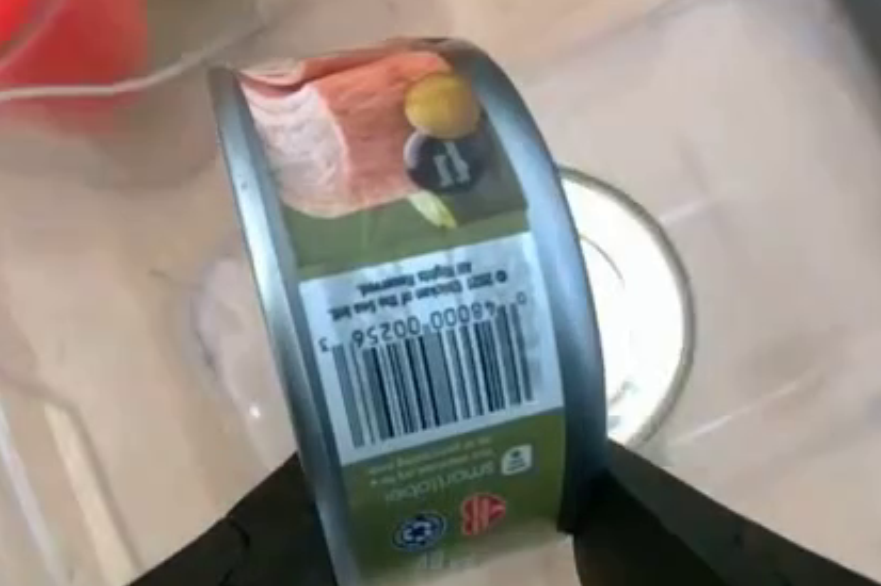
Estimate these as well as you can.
Tell me how wide the tuna can seen at (412, 239) is. I need it in cm. Digits only.
3.5
What distance separates the tuna can seen at (412, 239) from the camera in cm? Digits only.
7.2
Please tell me the depth of the barcode label as seen from the camera. I need it in cm. Digits only.
7.2
Looking at the barcode label, how wide is it in cm? Digits only.
2.5
How long is the tuna can seen at (412, 239) in cm? Digits only.
6.4
